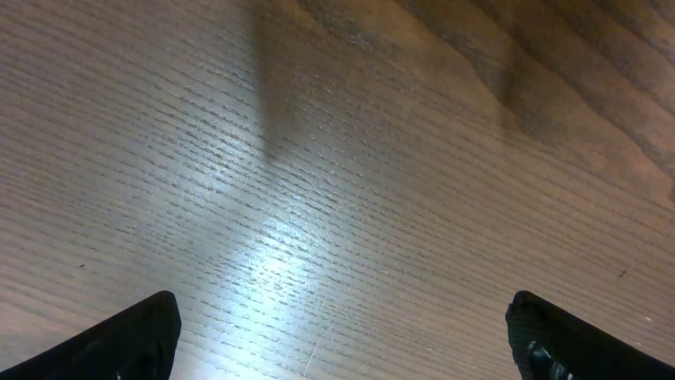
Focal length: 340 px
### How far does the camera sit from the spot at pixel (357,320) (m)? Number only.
0.176

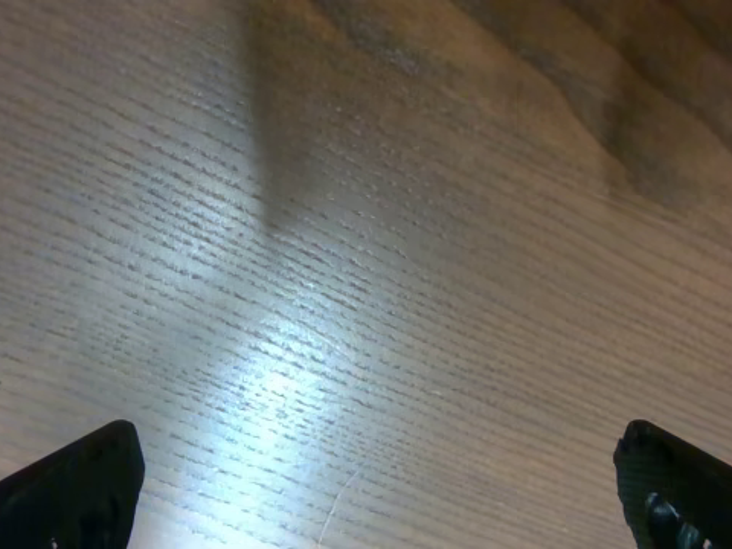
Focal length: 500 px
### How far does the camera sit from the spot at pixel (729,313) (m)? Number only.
0.153

